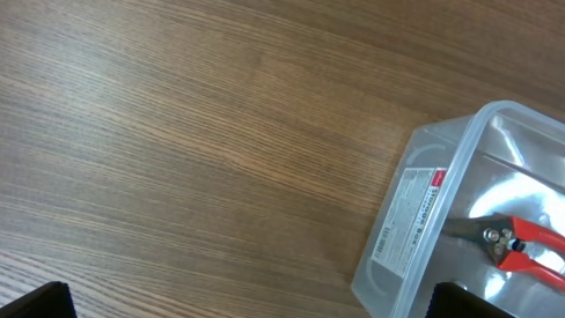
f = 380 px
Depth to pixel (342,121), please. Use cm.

33

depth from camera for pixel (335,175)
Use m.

0.33

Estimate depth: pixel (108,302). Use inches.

12

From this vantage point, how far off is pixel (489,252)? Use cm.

36

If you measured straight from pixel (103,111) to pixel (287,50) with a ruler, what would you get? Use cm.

16

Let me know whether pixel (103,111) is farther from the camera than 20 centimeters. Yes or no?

yes

